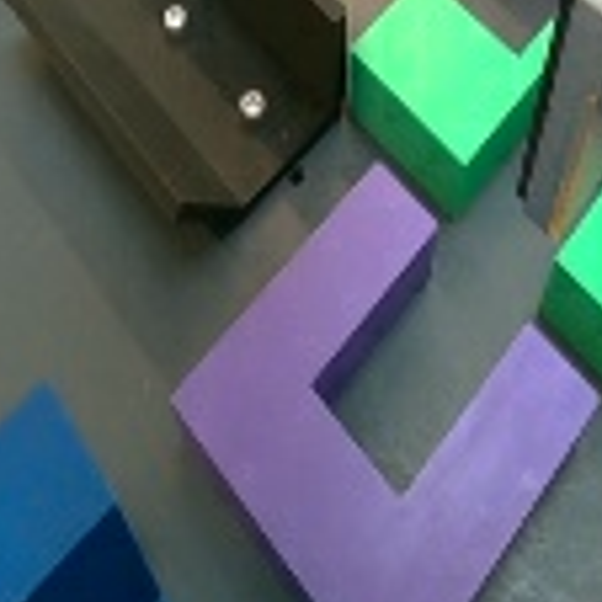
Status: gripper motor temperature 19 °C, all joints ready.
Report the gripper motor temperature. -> The gripper motor temperature is 19 °C.
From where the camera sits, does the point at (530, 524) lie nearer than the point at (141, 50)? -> yep
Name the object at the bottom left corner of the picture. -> A blue block
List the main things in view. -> Purple U-shaped block, green blocks, blue block, black part with screws
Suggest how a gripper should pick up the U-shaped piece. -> Grip across one of its arms
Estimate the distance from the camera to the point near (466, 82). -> approx. 12.5 inches
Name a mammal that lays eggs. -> The platypus
